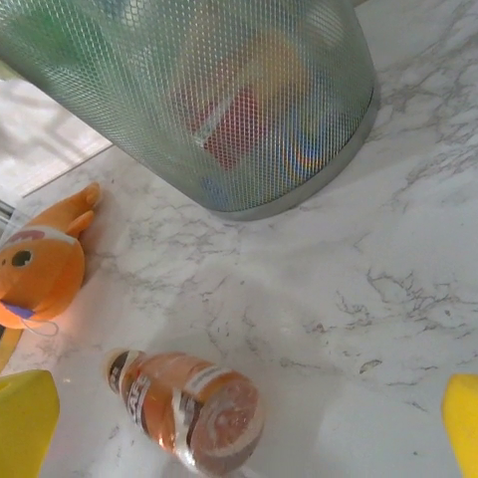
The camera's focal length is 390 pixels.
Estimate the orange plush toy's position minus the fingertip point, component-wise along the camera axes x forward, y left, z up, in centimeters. (30.9, 22.3, -0.2)
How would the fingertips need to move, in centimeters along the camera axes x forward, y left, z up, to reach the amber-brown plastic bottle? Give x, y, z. (12.0, 2.9, -5.4)
